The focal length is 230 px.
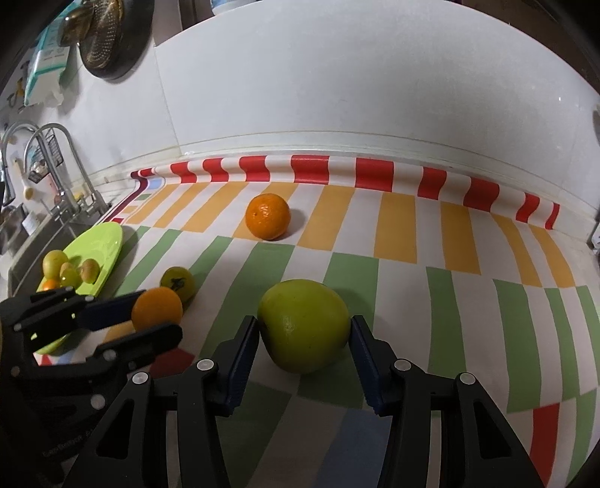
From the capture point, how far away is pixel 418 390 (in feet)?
0.198

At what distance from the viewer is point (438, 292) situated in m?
0.151

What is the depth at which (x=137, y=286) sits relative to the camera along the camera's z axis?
7.22 inches

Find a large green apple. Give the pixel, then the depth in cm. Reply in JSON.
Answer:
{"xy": [305, 325], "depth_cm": 9.9}

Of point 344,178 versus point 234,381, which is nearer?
point 234,381

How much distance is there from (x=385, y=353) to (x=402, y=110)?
0.783ft

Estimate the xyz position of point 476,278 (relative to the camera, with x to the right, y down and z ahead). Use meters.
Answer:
(0.145, 0.017, 0.153)

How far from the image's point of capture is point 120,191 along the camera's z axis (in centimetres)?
39.5

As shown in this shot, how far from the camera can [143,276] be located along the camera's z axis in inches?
7.57

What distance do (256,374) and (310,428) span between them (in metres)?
0.046

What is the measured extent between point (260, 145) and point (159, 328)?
255 mm

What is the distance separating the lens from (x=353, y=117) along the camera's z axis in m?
0.220

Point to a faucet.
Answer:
[52, 166]

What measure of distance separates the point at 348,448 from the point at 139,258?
0.858 feet

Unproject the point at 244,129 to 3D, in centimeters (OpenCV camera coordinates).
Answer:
(-7.8, -17.1, 26.7)

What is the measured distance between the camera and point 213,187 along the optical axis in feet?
0.991

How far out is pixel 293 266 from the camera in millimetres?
183

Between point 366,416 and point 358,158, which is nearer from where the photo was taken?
point 366,416

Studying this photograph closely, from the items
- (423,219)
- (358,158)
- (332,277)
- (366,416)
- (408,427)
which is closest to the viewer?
(408,427)
